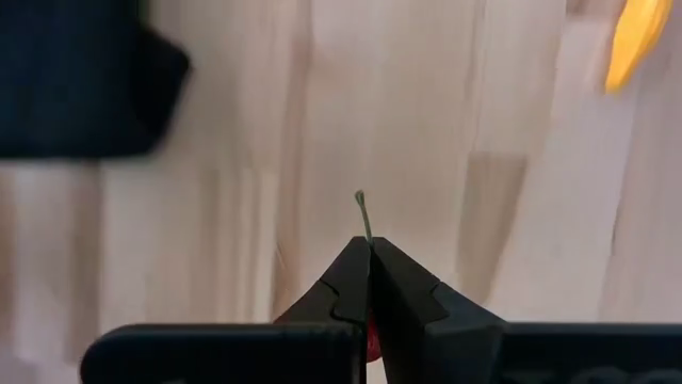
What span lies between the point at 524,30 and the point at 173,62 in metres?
0.17

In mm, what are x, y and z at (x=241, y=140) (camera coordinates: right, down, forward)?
(-50, -27, 171)

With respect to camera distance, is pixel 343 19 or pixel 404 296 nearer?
pixel 404 296

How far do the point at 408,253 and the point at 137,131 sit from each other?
14.1 centimetres

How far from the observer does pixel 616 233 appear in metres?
0.18

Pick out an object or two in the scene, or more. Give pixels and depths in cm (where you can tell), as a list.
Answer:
- pale wooden bench (458, 127): 17.1 cm
- small red cherry (371, 340)

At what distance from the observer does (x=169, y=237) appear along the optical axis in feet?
0.58

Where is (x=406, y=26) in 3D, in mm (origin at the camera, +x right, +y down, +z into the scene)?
(30, -81, 165)

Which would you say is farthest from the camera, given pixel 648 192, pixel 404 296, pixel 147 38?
pixel 648 192

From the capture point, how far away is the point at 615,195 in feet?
0.58

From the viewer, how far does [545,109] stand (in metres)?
0.17

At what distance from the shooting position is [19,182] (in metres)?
0.17

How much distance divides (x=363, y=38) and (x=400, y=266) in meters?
0.12

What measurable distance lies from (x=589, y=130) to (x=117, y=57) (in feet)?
0.73

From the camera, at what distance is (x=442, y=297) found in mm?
68

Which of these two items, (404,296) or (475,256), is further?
(475,256)

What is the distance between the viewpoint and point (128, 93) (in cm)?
14.7

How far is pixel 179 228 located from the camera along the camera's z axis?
17.6 cm
